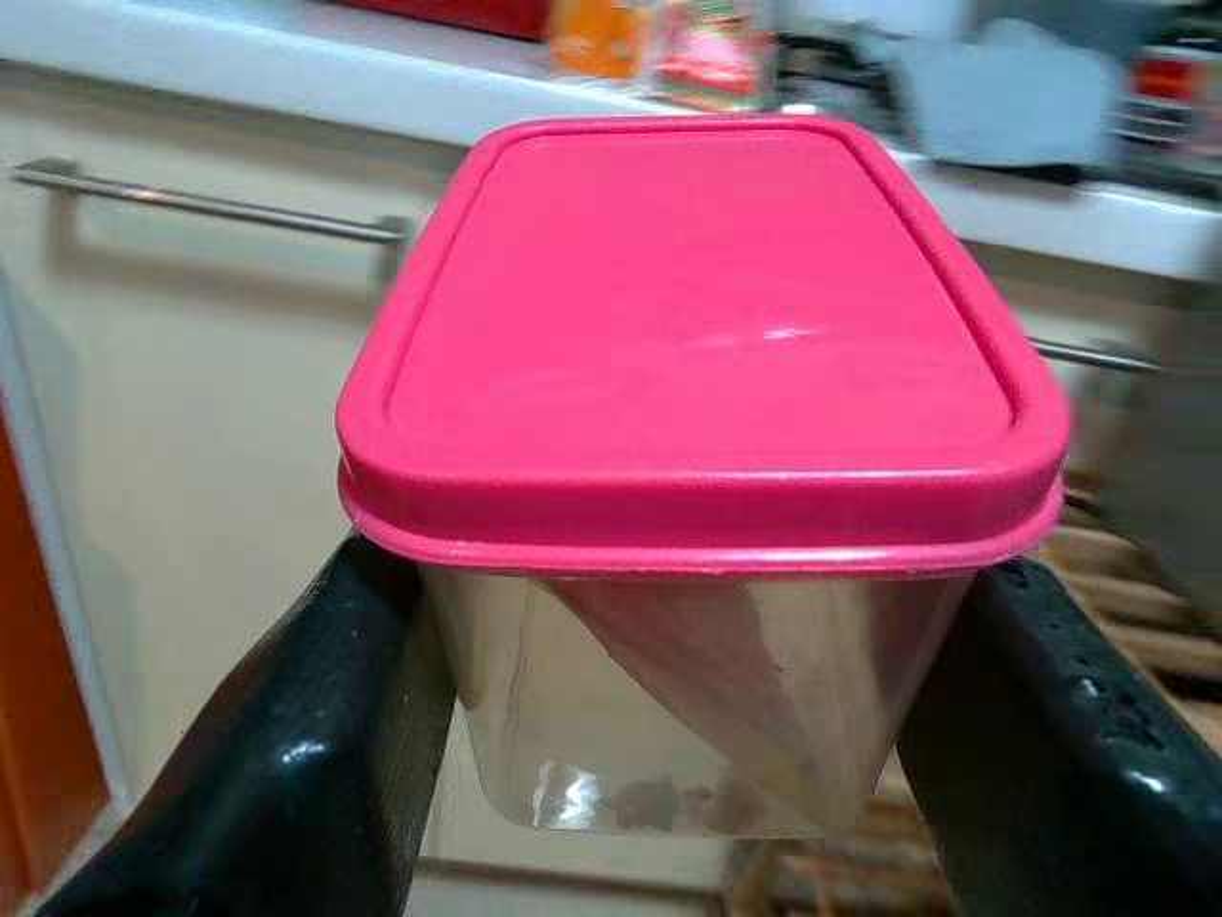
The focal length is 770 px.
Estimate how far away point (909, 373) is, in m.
0.068
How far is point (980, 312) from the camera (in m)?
0.075
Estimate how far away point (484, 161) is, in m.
0.112
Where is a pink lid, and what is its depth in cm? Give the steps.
Pixel: (673, 344)
Edges: (367, 345), (1028, 345)
Span in the image = 1028 - 367 = 661 px
True span ≈ 6.1 cm
Depth = focal length · true span / span in the image = 770 · 6.1 / 661 = 7.1 cm
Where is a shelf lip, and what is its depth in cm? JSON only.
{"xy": [308, 58], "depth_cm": 35.3}
